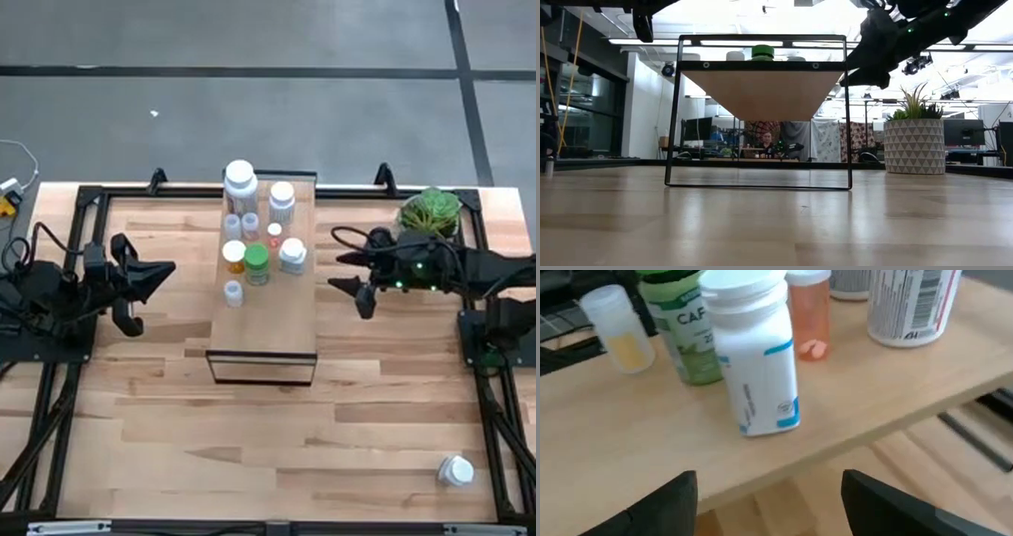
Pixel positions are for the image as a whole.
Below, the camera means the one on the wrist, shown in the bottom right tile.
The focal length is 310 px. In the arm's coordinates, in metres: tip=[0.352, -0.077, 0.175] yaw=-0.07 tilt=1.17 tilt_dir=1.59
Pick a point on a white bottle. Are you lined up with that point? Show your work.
White bottle: at (758, 355)
Where the gripper would land if lowered straight down: (785, 531)
Gap right in the picture ≈ -0.001 m
Gap up in the picture ≈ 0.057 m
Picture right, in the arm's axes = (cos(yaw), sin(yaw)) = (cos(-0.07), sin(-0.07)) = (0.998, -0.070)
Picture up, in the arm's axes = (-sin(yaw), cos(yaw)) = (0.070, 0.998)
Move = gap right * picture right + gap up * picture up = -0.001 * (0.998, -0.070) + 0.057 * (0.070, 0.998) = (0.003, 0.057) m
Goal = tip + move = (0.352, -0.077) + (0.003, 0.057) = (0.355, -0.020) m
Length of the move = sqrt(0.003^2 + 0.057^2) = 0.057 m
Lined up (within 0.02 m)? 0.057 >= 0.02, so no
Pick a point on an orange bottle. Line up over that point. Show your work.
Orange bottle: at (808, 308)
Where the gripper would land if lowered straight down: (785, 531)
Gap right in the picture ≈ 0.030 m
Gap up in the picture ≈ 0.120 m
Picture right, in the arm's axes = (cos(yaw), sin(yaw)) = (cos(-0.07), sin(-0.07)) = (0.998, -0.070)
Picture up, in the arm's axes = (-sin(yaw), cos(yaw)) = (0.070, 0.998)
Move = gap right * picture right + gap up * picture up = 0.030 * (0.998, -0.070) + 0.120 * (0.070, 0.998) = (0.038, 0.118) m
Goal = tip + move = (0.352, -0.077) + (0.038, 0.118) = (0.390, 0.041) m
Length of the move = sqrt(0.038^2 + 0.118^2) = 0.124 m
Lined up to begin with (within 0.02 m)? 0.124 >= 0.02, so no
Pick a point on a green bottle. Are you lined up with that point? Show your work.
Green bottle: at (678, 321)
Where the gripper would land if lowered straight down: (785, 531)
Gap right in the picture ≈ -0.049 m
Gap up in the picture ≈ 0.111 m
Picture right, in the arm's axes = (cos(yaw), sin(yaw)) = (cos(-0.07), sin(-0.07)) = (0.998, -0.070)
Picture up, in the arm's axes = (-sin(yaw), cos(yaw)) = (0.070, 0.998)
Move = gap right * picture right + gap up * picture up = -0.049 * (0.998, -0.070) + 0.111 * (0.070, 0.998) = (-0.041, 0.114) m
Goal = tip + move = (0.352, -0.077) + (-0.041, 0.114) = (0.311, 0.037) m
Length of the move = sqrt((-0.041)^2 + 0.114^2) = 0.121 m
Lined up (within 0.02 m)? 0.121 >= 0.02, so no
